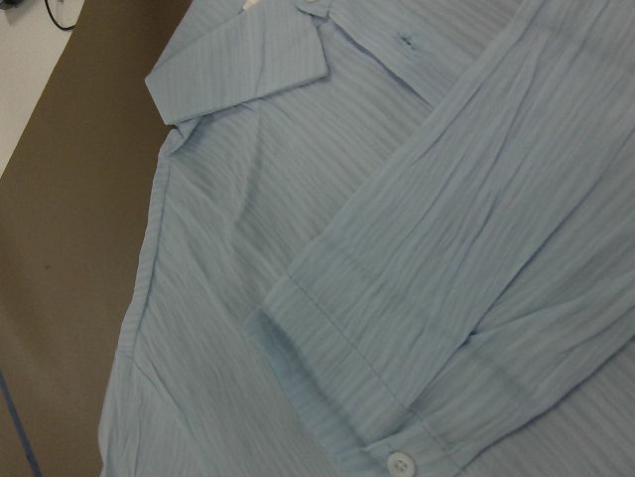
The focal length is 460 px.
What's the distance to pixel x=517, y=200 from the camera position?
7.4 inches
If I'm looking through this camera, how far away is pixel x=111, y=417?
12.4 inches
Pixel x=383, y=306 and pixel x=620, y=242: which of them is farther from the lens?
Pixel x=383, y=306
how far away is pixel x=442, y=119 from the camera in this shot
8.1 inches
Pixel x=342, y=88 is how far from the camera?
9.2 inches
I'm wondering how far pixel x=620, y=242 is from pixel x=517, y=200.
1.5 inches
depth of pixel x=507, y=252
7.4 inches
